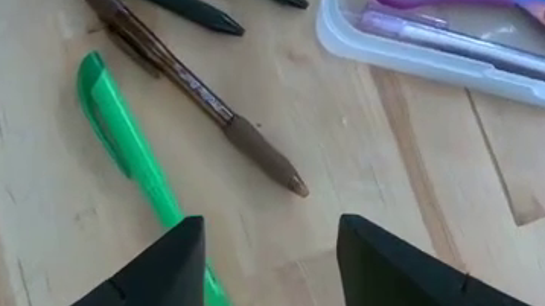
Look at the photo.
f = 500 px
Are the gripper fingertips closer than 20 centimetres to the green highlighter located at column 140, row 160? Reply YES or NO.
YES.
